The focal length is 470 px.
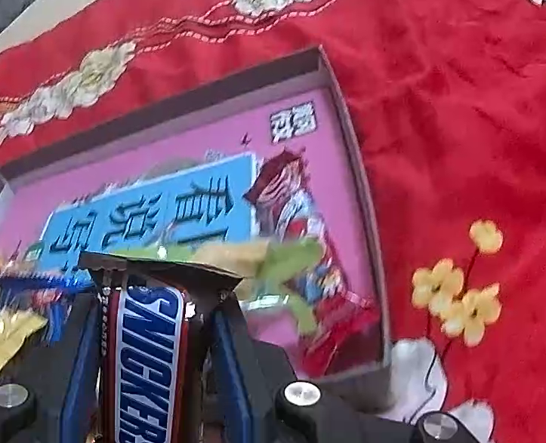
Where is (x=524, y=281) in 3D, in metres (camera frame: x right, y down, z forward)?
(0.109, 0.026, 0.177)

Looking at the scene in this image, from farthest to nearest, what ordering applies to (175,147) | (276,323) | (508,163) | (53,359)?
(175,147) → (508,163) → (276,323) → (53,359)

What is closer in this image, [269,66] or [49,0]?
[269,66]

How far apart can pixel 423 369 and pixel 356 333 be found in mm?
34

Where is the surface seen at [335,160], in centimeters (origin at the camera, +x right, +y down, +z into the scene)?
(3.6, -3.4, 26.0)

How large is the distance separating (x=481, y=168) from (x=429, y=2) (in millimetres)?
177

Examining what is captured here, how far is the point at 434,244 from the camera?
20.3 centimetres

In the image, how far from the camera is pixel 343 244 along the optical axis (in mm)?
218

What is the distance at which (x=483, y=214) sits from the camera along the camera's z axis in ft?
0.671

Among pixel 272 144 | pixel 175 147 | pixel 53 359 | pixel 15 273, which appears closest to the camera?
pixel 53 359

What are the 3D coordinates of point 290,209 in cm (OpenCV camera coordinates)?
(0.8, -0.5, 21.3)

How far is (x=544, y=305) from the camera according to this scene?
0.163 meters

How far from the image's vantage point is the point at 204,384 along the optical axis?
0.111 meters

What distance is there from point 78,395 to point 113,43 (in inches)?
20.37

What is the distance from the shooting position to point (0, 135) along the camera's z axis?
466 millimetres

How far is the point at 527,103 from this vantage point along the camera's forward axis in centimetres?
23.0

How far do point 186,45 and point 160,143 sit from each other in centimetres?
13.4

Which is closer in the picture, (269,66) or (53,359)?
(53,359)

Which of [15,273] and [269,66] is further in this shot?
[269,66]

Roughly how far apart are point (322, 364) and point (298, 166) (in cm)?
10.4

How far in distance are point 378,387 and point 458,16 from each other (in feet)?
0.890

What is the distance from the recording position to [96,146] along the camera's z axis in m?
0.344

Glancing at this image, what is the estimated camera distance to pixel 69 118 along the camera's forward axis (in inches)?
16.72
